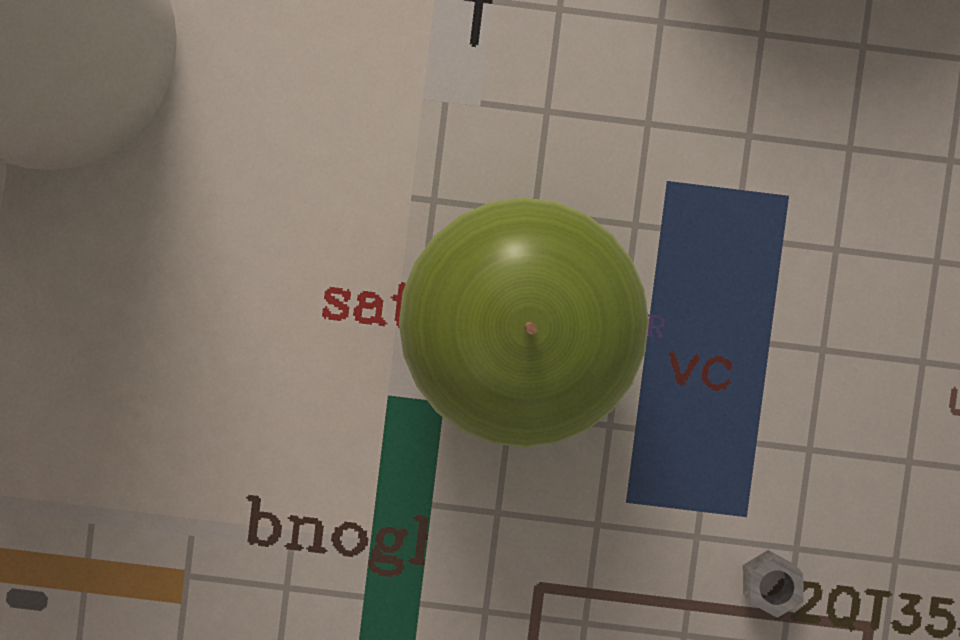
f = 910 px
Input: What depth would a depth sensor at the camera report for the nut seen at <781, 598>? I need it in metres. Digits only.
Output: 0.282
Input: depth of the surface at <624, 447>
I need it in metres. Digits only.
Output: 0.285
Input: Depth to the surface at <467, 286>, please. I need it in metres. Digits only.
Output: 0.224
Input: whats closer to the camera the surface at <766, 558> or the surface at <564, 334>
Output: surface at <564, 334>
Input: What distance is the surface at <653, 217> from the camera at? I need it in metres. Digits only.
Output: 0.283
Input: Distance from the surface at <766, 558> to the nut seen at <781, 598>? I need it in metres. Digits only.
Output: 0.014
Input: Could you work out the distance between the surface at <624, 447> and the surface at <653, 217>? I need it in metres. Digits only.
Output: 0.072
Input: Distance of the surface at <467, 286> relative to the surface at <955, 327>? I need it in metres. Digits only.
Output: 0.162
